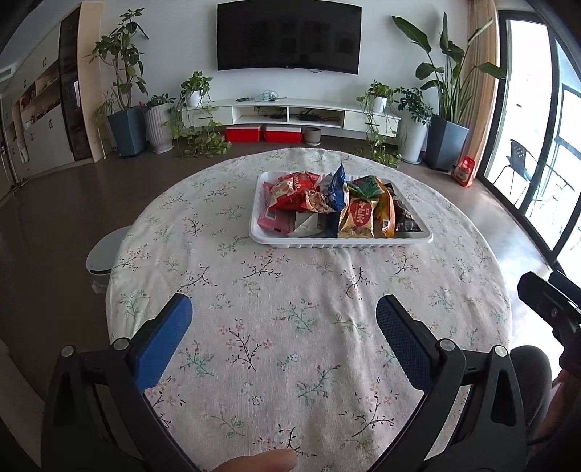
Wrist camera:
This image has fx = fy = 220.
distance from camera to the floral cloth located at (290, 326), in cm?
around 21.9 centimeters
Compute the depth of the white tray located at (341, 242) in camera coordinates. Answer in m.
around 0.276 meters
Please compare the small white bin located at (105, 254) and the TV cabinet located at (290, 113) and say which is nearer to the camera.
the small white bin
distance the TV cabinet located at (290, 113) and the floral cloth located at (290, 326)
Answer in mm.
around 2078 millimeters
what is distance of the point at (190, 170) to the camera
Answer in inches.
around 62.8 inches
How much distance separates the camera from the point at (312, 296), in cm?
around 24.8 centimeters
